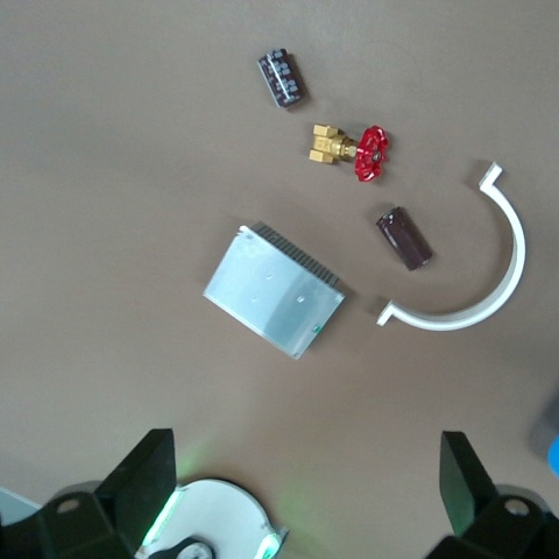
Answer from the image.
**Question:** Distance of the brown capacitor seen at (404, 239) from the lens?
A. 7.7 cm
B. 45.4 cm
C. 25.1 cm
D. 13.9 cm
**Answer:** B

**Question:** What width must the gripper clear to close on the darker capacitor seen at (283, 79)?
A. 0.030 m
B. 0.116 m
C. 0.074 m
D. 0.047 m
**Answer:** A

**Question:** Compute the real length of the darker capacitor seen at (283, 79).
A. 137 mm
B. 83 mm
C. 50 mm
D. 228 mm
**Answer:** C

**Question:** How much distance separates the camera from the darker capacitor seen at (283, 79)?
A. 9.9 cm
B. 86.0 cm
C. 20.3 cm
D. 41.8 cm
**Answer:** D

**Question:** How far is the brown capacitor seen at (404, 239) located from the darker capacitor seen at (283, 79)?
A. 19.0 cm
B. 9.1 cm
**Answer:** A

